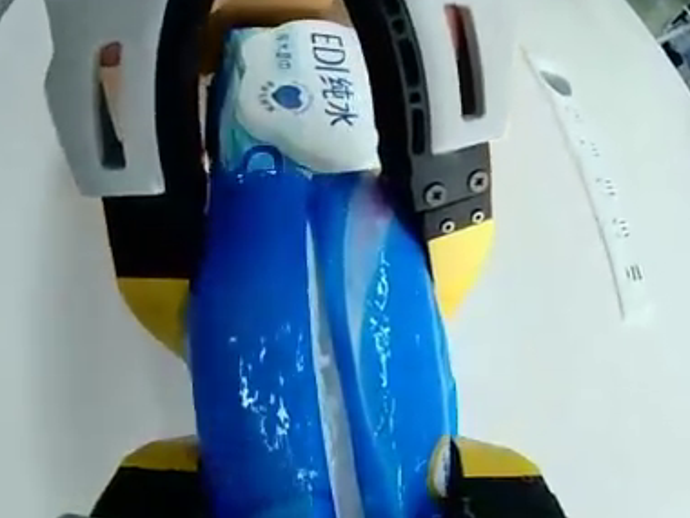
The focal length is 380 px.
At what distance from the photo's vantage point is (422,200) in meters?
0.09

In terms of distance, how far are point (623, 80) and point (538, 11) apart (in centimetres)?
16.0

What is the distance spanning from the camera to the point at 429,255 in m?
0.10

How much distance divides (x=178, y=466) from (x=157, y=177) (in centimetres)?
6.6

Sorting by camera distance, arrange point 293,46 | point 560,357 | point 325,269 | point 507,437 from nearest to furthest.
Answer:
point 325,269 → point 293,46 → point 507,437 → point 560,357

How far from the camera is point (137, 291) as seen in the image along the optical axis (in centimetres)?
8.9

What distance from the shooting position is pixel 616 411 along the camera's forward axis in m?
0.23

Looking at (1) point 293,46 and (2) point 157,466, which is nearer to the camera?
(2) point 157,466

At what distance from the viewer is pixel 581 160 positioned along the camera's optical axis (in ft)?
0.98

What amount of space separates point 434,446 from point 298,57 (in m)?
0.18

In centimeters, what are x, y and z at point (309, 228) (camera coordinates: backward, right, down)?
(-8.8, -0.8, -0.7)

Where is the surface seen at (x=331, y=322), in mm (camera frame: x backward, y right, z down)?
(-79, -3, 13)

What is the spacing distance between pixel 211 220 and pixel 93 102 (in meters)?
0.04

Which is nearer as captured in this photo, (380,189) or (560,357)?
(380,189)

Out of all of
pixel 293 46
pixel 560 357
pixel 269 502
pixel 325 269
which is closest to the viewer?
pixel 269 502

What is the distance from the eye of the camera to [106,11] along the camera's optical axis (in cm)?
4.8

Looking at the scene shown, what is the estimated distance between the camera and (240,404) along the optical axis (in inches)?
2.76

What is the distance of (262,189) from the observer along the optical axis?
0.09 m

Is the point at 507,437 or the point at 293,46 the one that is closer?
the point at 293,46

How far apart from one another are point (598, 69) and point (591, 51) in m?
0.04

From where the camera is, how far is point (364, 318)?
8.1cm

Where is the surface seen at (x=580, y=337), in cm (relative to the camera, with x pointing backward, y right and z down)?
(-23.6, 17.0, 5.6)

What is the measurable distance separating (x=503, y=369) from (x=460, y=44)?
198 millimetres
